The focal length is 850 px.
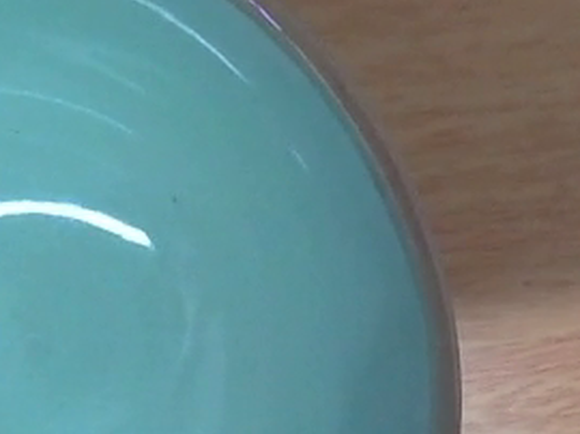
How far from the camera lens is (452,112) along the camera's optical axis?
15.7 centimetres

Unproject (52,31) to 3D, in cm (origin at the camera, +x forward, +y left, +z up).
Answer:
(12.2, 3.1, 2.5)

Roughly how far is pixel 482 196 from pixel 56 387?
0.083m

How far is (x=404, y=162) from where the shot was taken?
15.9 cm

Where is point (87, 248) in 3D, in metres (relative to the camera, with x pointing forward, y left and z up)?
(0.146, 0.033, -0.005)

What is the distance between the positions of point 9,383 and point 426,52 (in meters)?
0.093

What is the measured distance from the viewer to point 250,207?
13.0 cm

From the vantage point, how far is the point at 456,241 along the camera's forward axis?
0.161m

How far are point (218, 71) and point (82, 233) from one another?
1.70 inches

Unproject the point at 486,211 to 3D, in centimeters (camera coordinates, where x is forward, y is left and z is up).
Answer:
(15.9, -3.8, 0.1)

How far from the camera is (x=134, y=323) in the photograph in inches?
5.77

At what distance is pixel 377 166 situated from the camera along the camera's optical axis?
9.7cm

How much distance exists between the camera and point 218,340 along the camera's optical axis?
0.463 feet

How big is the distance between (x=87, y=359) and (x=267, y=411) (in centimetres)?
3.4

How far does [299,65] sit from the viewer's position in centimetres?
9.9

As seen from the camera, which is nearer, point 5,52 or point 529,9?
point 5,52

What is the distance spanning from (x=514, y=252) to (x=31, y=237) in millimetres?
86

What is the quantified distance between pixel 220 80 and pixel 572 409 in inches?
3.89

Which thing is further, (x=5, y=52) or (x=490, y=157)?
(x=490, y=157)

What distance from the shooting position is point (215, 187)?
0.132m
